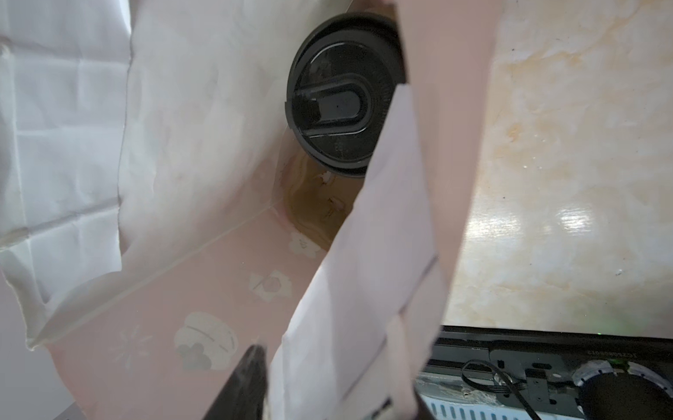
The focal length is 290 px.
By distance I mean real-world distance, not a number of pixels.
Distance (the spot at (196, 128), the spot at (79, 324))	11.8 centimeters
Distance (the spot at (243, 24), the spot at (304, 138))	6.7 centimeters
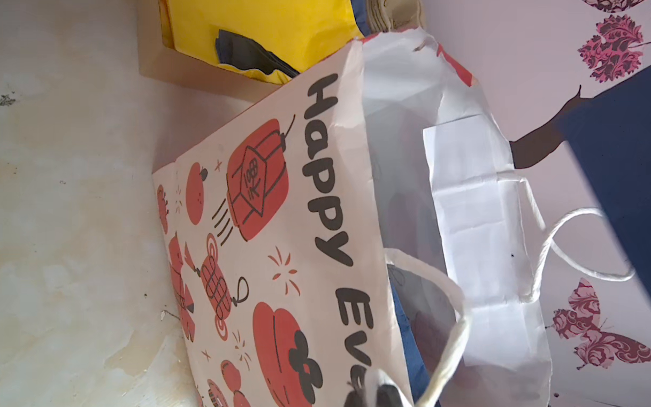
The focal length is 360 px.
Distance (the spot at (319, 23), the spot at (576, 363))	74.3 centimeters
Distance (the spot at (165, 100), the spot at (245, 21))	10.3 centimeters
